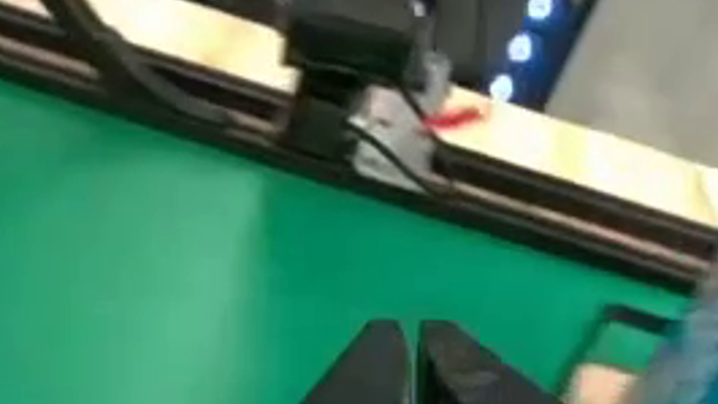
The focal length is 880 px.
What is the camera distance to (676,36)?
295.3 cm

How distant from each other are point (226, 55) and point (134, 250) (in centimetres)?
25.9

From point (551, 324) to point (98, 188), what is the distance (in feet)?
1.071

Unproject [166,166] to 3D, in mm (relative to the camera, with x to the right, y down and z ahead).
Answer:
(-141, -26, 644)

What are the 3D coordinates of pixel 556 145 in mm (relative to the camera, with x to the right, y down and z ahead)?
(173, -50, 780)

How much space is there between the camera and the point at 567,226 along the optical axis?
0.678 metres

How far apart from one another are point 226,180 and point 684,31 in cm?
268.7

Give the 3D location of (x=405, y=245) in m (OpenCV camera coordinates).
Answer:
(0.033, 0.031, 0.637)

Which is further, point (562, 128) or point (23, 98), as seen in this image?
point (562, 128)

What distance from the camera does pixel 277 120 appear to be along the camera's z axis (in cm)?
69.9

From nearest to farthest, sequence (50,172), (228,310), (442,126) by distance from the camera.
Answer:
(228,310) → (50,172) → (442,126)

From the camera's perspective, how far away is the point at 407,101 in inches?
26.79

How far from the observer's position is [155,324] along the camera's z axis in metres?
0.532

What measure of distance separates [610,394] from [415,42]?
0.277 metres

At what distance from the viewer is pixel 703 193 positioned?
77.8cm

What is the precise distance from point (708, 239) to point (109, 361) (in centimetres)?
46.4

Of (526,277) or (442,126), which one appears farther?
(442,126)

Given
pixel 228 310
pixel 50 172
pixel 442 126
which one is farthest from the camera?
pixel 442 126

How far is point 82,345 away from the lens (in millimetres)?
507

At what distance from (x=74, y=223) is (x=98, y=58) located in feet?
0.463

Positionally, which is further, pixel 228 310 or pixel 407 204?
pixel 407 204

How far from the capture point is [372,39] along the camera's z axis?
567 mm

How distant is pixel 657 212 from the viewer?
71.2 cm
